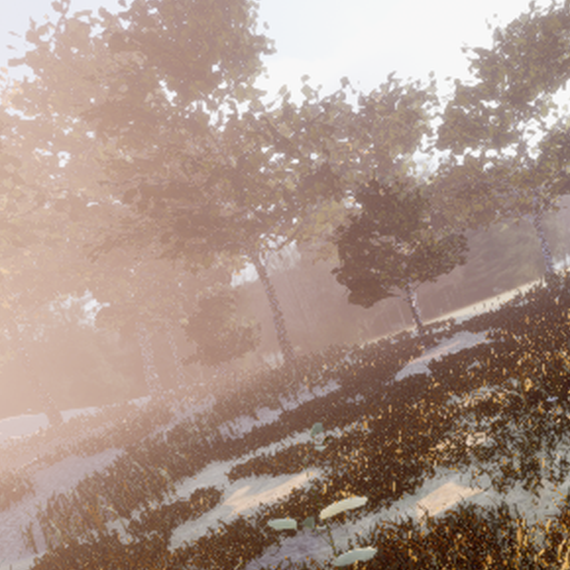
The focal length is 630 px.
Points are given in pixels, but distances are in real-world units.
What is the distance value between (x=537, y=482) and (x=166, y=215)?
1322 inches

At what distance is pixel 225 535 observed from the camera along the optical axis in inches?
514

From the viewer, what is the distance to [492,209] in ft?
164

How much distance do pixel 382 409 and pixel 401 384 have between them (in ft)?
12.5

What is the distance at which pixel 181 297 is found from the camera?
6720 centimetres

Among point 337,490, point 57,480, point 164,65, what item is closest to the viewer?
point 337,490

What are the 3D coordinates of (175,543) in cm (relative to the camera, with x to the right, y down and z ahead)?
(-262, 627, 1496)

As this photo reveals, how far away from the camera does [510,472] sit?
1037 centimetres

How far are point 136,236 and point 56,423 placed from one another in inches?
1318

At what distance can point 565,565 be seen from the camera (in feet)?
20.7

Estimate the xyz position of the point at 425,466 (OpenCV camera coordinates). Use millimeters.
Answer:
(3014, 3918, 12833)

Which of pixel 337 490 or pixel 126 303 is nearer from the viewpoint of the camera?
pixel 337 490

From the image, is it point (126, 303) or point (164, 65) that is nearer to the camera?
point (164, 65)

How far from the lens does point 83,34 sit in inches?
2487

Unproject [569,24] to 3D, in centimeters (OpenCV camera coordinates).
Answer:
(1846, -1647, 4171)

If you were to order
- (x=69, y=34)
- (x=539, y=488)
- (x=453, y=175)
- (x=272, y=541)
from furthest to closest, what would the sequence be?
(x=69, y=34)
(x=453, y=175)
(x=272, y=541)
(x=539, y=488)

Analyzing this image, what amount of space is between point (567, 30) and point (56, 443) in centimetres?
5458

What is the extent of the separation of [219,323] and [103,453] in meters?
13.8

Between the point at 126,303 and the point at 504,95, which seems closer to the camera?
the point at 504,95

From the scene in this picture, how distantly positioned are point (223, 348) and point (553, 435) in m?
40.8

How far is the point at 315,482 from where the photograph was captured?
14.5 metres

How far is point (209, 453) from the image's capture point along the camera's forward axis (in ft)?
86.8

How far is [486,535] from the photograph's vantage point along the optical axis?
8.75 metres
